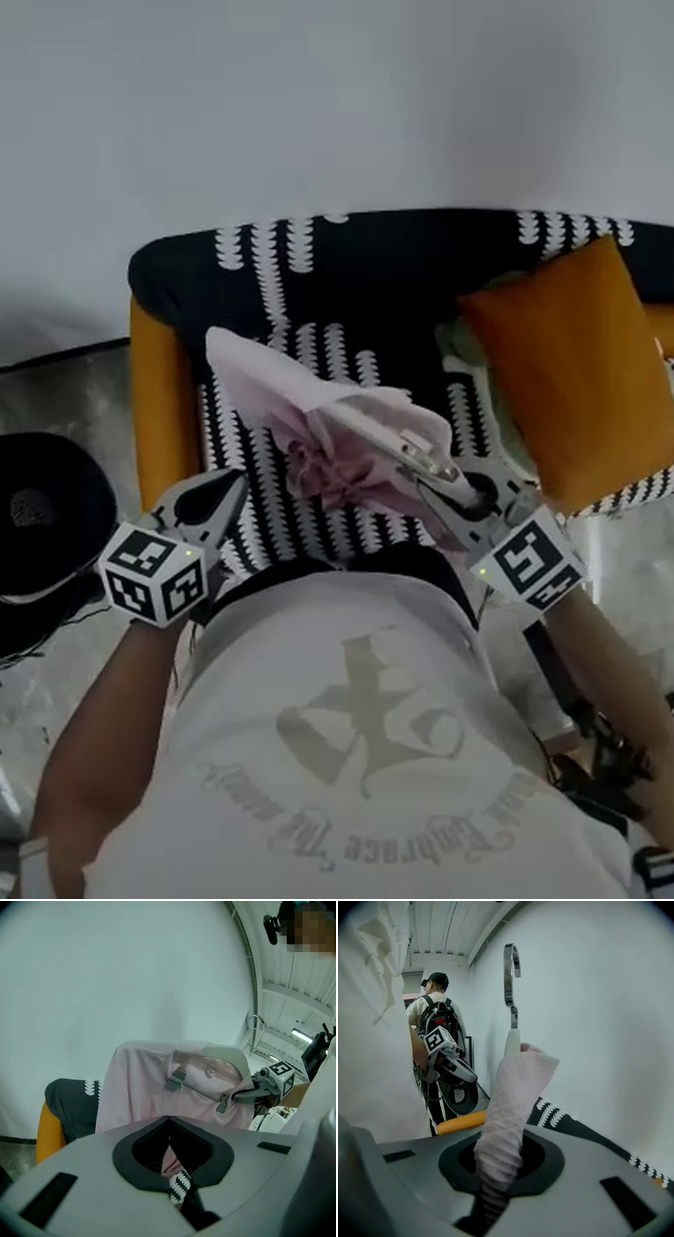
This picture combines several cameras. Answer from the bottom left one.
**Question:** Let me check the distance from point (x=113, y=1020) to point (x=98, y=1085). Report lengths in centimetres.
**Answer:** Approximately 31.9 centimeters

**Question:** What is the distance between the camera and point (x=181, y=1037) in centimetres?
**Answer:** Approximately 70.1 centimeters

**Question:** Which one is less deep in the scene, point (x=123, y=992) or point (x=98, y=1085)?
**Answer:** Point (x=123, y=992)

**Question:** Compute the norm of the vector from point (x=123, y=992) to point (x=210, y=1037). Report lengths in centimetres.
**Answer:** Approximately 90.1 centimeters

**Question:** Order point (x=243, y=1006) and point (x=210, y=1037) by distance to the camera: which is closest?
**Answer:** Point (x=210, y=1037)

**Question:** 50 centimeters: is point (x=113, y=1020) farther than that from the camera? Write 1 for yes and 0 for no.
**Answer:** 0

